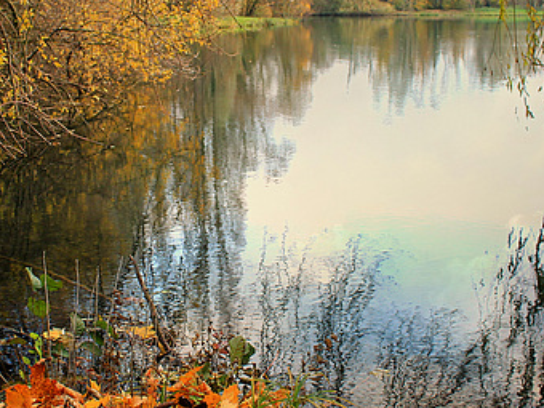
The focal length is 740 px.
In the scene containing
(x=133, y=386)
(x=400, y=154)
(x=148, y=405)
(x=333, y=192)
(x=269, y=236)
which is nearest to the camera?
(x=148, y=405)

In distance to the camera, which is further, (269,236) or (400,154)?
(400,154)

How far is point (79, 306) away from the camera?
222 inches

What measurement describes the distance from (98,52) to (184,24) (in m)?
1.53

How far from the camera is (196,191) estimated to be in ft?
31.2

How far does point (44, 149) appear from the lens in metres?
11.9

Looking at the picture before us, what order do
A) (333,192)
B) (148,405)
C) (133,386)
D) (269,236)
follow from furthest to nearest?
(333,192)
(269,236)
(133,386)
(148,405)

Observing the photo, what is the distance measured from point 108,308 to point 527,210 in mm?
5285

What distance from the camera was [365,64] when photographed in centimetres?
2483

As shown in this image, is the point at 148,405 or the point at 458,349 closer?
the point at 148,405

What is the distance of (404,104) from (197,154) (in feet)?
22.3

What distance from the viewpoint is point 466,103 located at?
16563 mm

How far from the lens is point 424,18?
50758 millimetres

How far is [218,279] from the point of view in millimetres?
6400

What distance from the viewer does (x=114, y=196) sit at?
925 cm

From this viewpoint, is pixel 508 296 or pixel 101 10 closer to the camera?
pixel 508 296

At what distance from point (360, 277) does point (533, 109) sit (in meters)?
9.78

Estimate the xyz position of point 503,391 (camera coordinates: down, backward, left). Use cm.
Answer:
(115, -482, -141)

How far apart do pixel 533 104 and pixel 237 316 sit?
11.4m

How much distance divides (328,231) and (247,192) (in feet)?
5.93

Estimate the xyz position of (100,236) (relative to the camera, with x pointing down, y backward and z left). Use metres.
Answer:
(0.33, -7.60, 1.78)

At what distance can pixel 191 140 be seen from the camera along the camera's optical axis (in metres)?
12.9

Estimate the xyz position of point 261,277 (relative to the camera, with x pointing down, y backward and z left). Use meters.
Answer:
(0.64, -6.54, 0.10)
